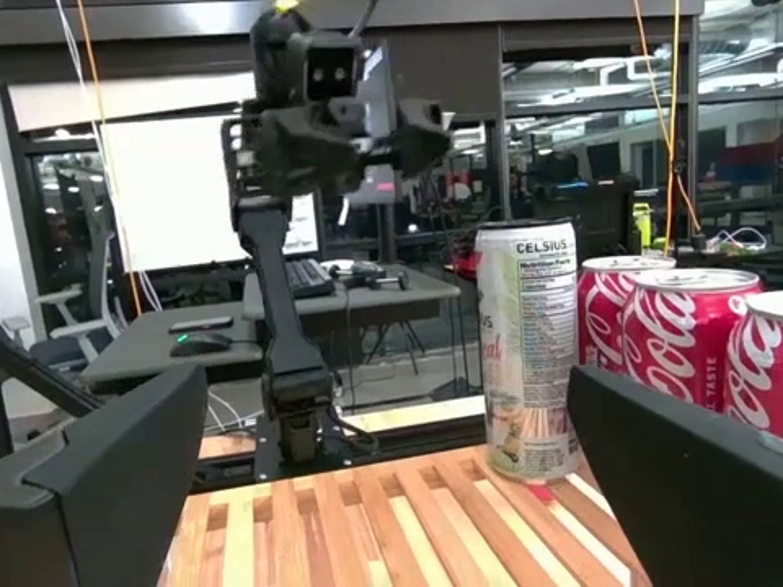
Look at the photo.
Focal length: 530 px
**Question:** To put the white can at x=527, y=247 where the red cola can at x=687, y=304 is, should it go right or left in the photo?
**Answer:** right

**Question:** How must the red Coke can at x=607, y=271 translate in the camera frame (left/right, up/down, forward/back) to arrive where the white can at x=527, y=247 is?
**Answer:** left: 6.0 centimetres; up: 1.2 centimetres; back: 3.0 centimetres

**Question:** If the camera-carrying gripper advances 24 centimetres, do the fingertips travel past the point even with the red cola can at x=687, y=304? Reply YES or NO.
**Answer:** YES

